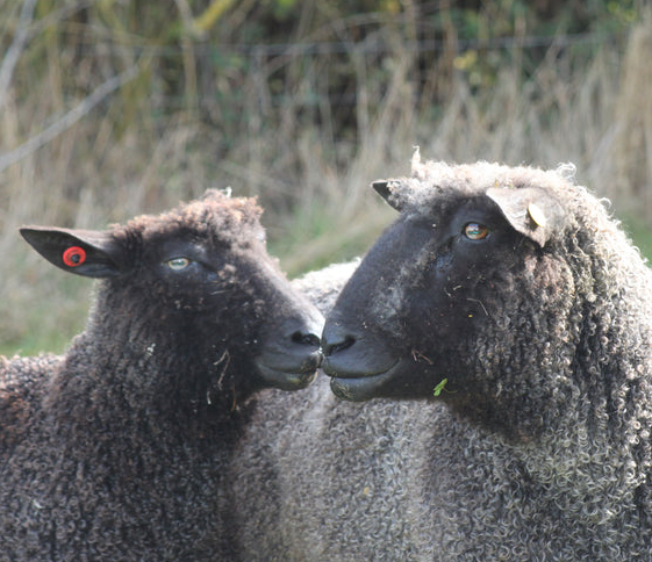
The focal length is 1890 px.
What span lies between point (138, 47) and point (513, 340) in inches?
533

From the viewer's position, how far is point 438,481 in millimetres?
6630

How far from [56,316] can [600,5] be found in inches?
286

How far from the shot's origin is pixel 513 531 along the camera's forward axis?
623 centimetres

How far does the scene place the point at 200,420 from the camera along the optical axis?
7.89m

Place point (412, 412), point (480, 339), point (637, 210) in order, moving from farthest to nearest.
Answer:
point (637, 210) → point (412, 412) → point (480, 339)

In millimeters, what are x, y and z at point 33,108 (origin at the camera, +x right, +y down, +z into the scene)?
(-2809, -1655, 18144)

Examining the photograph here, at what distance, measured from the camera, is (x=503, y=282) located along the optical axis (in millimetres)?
5912

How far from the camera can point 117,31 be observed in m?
18.5

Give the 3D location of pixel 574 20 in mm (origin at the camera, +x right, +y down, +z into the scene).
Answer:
(2663, -2793, 20231)

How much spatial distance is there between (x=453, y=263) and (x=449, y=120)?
11746 millimetres

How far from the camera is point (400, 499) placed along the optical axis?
7162mm

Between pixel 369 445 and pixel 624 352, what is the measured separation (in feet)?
5.73

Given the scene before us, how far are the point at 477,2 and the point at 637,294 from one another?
1477 cm

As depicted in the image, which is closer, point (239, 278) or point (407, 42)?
point (239, 278)

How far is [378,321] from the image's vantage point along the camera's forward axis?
6.13 metres

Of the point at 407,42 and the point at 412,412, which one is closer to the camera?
the point at 412,412

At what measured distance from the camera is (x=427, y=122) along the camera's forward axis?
60.7ft

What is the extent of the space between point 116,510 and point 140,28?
12.3 metres

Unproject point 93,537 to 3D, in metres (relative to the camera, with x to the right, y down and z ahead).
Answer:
(-0.93, 1.02, 7.55)

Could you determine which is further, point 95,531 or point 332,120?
point 332,120

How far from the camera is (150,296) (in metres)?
7.76

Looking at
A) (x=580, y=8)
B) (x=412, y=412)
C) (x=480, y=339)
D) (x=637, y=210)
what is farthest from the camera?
(x=580, y=8)
